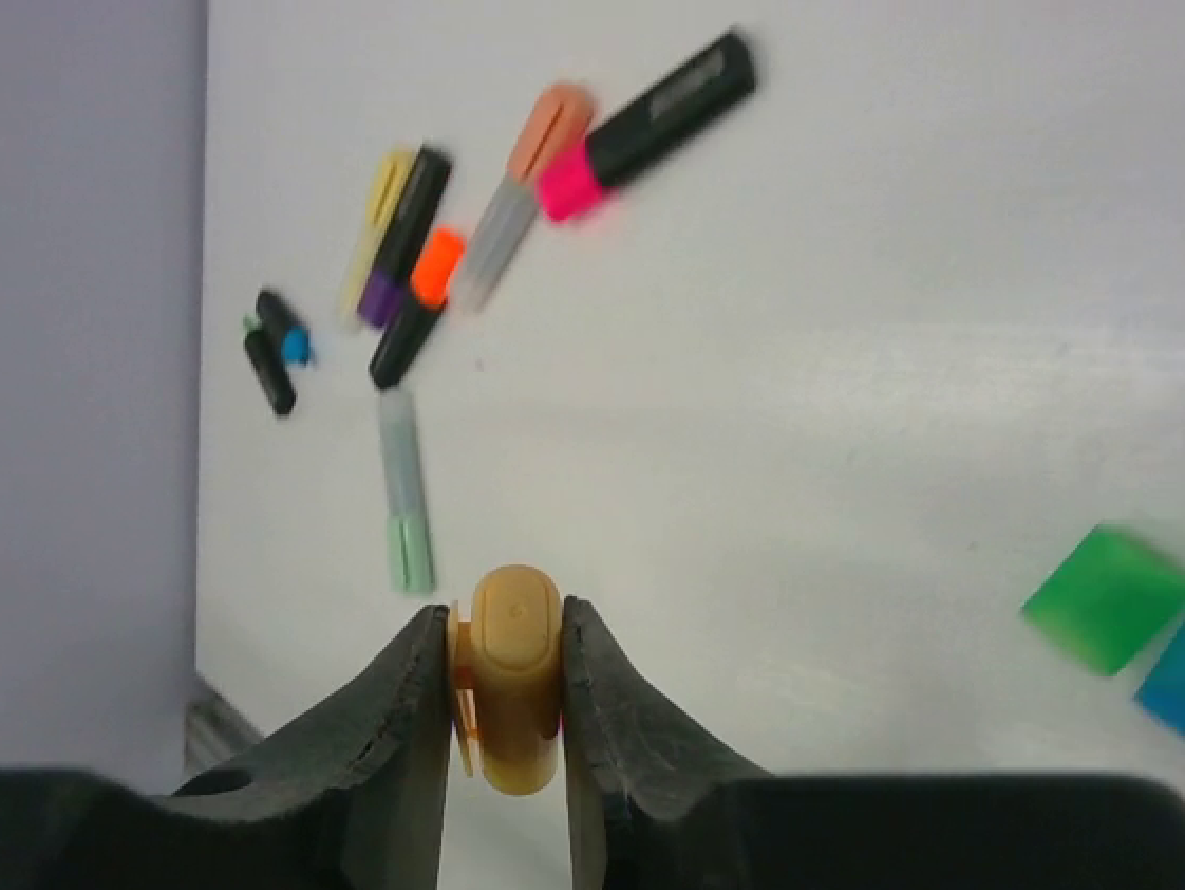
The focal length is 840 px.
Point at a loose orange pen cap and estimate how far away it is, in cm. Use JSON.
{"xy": [516, 673], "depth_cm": 13.1}
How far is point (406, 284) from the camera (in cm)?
43.1
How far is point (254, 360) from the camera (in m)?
0.568
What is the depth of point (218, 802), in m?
0.066
